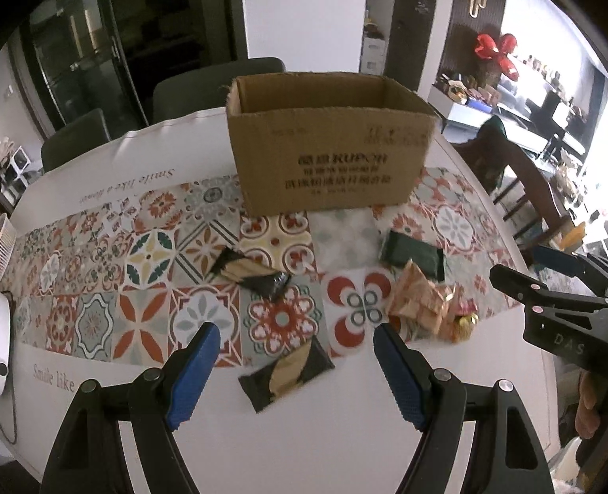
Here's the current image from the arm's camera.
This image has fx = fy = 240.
Estimate the camera's range to the spot at column 479, row 208.
About 13.9 in from the camera.
Find the distance between the worktop at column 300, row 449 and the snacks at column 422, row 300.
7.7 in or so.
Of the two, the snacks at column 422, row 300 and the spot at column 354, row 291, which is closest to the camera?
The snacks at column 422, row 300, by the look of it.
How far back from the lens is the box at column 331, row 152?
It's 9.6 in away.
Distance of the worktop at column 300, row 449 from the lens?
I'd say 6.9 in.
